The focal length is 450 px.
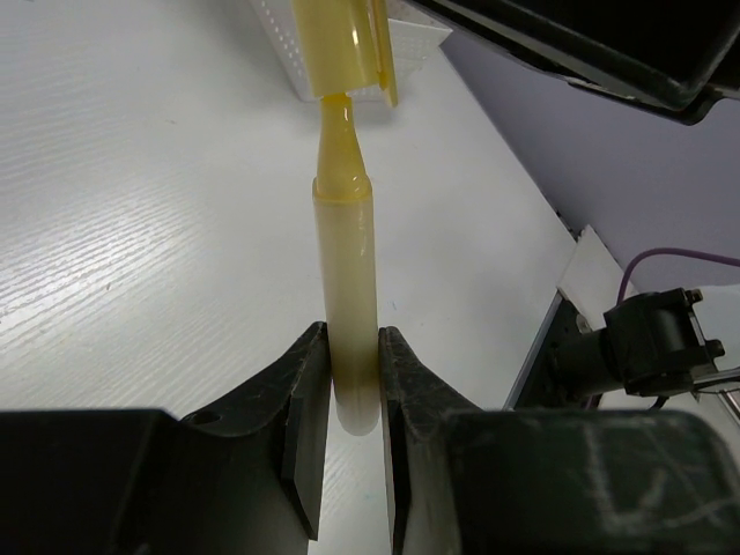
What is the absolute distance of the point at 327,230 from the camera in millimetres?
108

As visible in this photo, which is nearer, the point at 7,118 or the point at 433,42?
the point at 7,118

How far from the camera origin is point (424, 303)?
0.402m

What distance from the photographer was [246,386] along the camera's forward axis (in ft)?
0.297

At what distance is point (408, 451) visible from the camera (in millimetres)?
32

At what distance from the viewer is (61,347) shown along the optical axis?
22.4 cm

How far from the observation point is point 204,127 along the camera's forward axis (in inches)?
12.86

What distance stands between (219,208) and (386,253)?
0.484 feet

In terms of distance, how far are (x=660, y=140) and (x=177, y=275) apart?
0.609 meters

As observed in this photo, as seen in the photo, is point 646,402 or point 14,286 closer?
point 14,286

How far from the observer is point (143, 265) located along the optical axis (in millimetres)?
264

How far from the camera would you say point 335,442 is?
0.327ft

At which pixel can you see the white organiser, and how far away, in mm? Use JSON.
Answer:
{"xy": [416, 35], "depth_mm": 389}

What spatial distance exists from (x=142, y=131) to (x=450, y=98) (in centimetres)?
40.3

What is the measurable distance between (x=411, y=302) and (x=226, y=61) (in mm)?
249

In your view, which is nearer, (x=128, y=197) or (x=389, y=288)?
(x=128, y=197)

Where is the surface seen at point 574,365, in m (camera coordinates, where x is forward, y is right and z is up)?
(0.455, 0.203, -0.083)

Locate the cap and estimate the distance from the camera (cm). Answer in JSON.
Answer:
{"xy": [345, 41], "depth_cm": 8.9}

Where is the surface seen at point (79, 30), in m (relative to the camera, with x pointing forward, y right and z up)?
(0.295, -0.194, 0.167)
